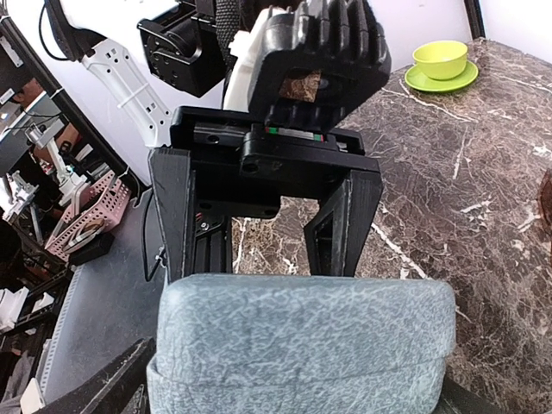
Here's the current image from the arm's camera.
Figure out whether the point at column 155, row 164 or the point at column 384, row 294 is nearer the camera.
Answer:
the point at column 384, row 294
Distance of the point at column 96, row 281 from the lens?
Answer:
567 mm
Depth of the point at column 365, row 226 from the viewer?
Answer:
136 mm
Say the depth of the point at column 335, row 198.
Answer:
149 mm
